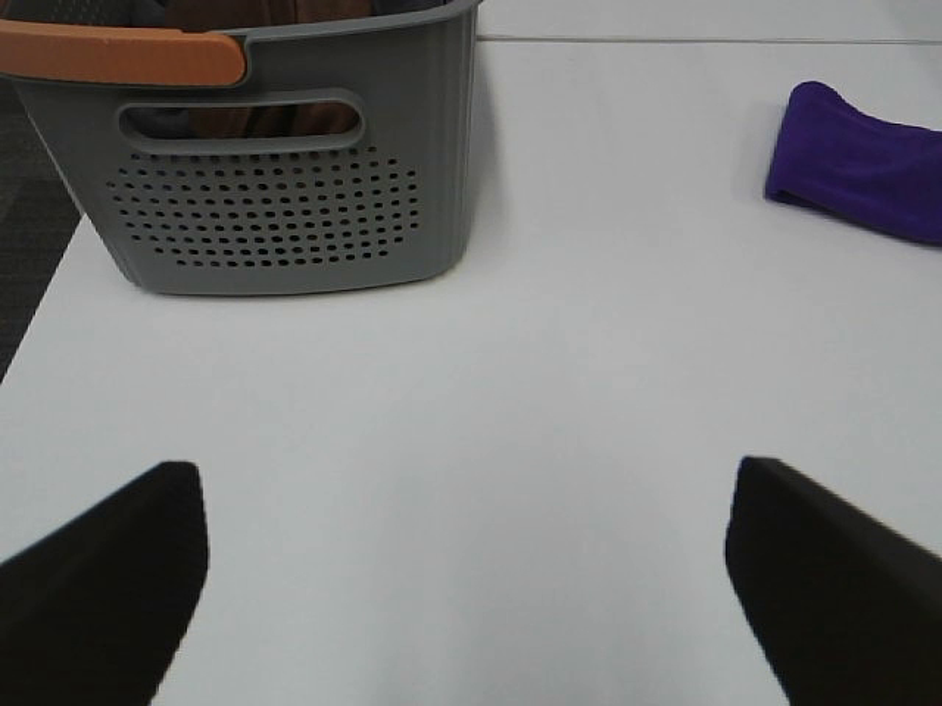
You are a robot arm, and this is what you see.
If the hand keeps moving straight where it points, how far until the fingertips are level with the grey perforated basket seen at [355, 209]?
A: 31.1 centimetres
B: 15.8 centimetres
C: 43.7 centimetres
D: 22.1 centimetres
A
How far forward of the tool tip is the orange handle seen at [37, 50], along the tool axis?
A: 41.4 centimetres
B: 24.5 centimetres
C: 14.5 centimetres
B
How far does the grey perforated basket seen at [355, 209] sit to either side of the jaws?
A: left 6.0 centimetres
B: right 6.0 centimetres
A
Should the hand be moved left or right to match up with the orange handle seen at [37, 50]?
A: right
B: left
B
